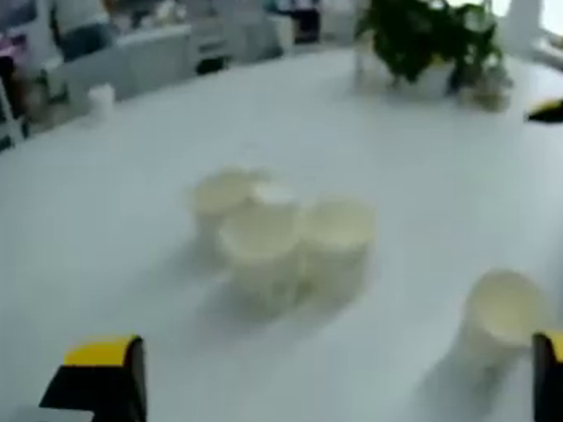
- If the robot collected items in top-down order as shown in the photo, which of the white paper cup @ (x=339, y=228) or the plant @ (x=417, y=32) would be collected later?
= the white paper cup
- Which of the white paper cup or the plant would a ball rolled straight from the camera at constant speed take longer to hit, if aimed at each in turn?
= the plant
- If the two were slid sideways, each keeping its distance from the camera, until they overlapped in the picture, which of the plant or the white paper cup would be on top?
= the white paper cup
